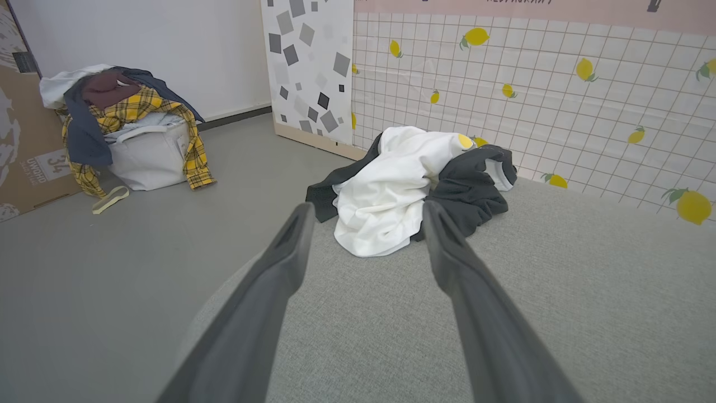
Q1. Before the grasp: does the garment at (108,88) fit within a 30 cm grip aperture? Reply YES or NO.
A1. YES.

